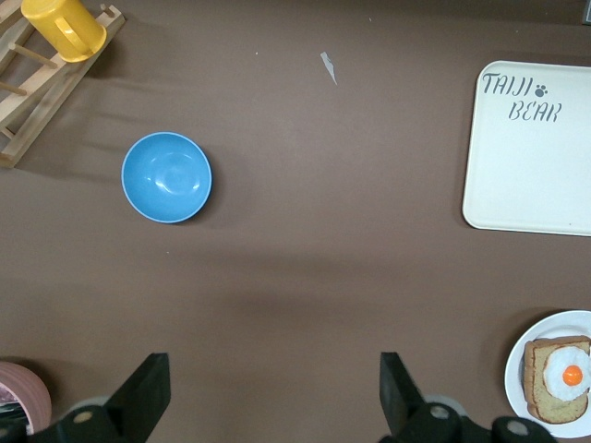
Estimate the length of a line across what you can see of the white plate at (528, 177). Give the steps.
Actual size ~ 26.2 cm
Opposite edges: (526, 230), (537, 64)
Size in the image = sqrt((537 - 526)**2 + (230 - 64)**2) = 166 px
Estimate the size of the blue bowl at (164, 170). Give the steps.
Actual size ~ 13.5 cm
Opposite edges: (167, 132), (167, 222)
Size in the image = 222 - 132 = 90 px
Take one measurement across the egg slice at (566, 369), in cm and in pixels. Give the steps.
Actual size ~ 9.0 cm
Opposite edges: (566, 346), (566, 401)
Size in the image = 401 - 346 = 55 px
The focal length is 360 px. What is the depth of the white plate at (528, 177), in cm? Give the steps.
Depth = focal length * actual size / size in the image = 360 * 26.2 / 166 = 56.8 cm
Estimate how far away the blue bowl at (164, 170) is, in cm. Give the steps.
Depth = focal length * actual size / size in the image = 360 * 13.5 / 90 = 54.0 cm
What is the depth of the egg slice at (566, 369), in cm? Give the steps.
Depth = focal length * actual size / size in the image = 360 * 9.0 / 55 = 58.9 cm
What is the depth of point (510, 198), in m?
0.578
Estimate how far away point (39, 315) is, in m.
0.608
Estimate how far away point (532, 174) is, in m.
0.574
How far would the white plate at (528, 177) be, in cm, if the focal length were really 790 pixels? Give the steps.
Depth = focal length * actual size / size in the image = 790 * 26.2 / 166 = 124.7 cm
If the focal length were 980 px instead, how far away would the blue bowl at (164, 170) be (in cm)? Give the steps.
Depth = focal length * actual size / size in the image = 980 * 13.5 / 90 = 147.0 cm
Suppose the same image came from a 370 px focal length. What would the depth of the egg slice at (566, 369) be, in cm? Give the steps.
Depth = focal length * actual size / size in the image = 370 * 9.0 / 55 = 60.5 cm
